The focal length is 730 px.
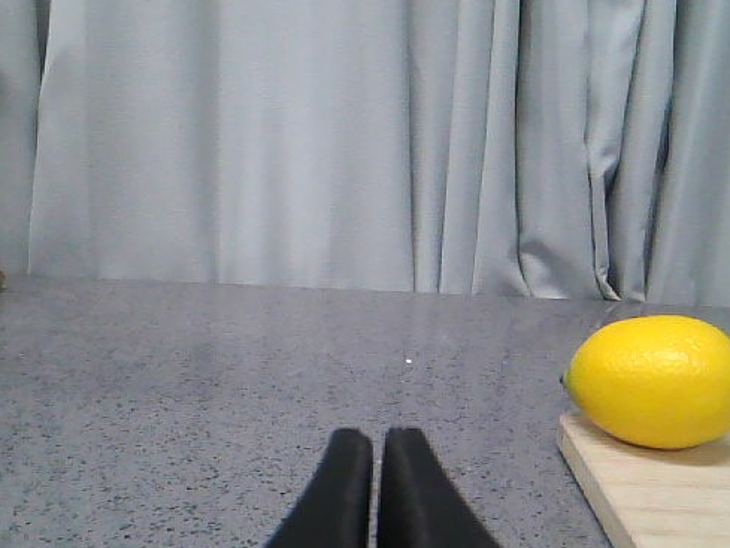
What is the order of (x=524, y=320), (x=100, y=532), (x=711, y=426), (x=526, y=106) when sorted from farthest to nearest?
(x=526, y=106)
(x=524, y=320)
(x=711, y=426)
(x=100, y=532)

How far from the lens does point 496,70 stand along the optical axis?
667 mm

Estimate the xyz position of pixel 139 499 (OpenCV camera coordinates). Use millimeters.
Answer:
(-104, 104, 343)

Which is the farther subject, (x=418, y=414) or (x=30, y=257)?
(x=30, y=257)

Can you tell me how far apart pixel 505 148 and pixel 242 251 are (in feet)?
0.902

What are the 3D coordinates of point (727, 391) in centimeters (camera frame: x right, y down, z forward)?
(17.0, 5.5, 34.5)

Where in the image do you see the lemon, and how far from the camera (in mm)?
(663,381), 347 mm

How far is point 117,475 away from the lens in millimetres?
364

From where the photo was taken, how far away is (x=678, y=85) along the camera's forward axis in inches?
27.28

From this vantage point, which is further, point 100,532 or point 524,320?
point 524,320

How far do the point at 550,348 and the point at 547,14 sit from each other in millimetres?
303

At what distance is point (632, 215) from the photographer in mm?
706

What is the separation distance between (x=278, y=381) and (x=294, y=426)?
68mm

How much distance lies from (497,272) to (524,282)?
0.118 ft

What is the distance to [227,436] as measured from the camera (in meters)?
0.408

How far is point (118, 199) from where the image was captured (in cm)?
70.3

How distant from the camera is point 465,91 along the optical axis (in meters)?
0.678

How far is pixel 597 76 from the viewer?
669 mm
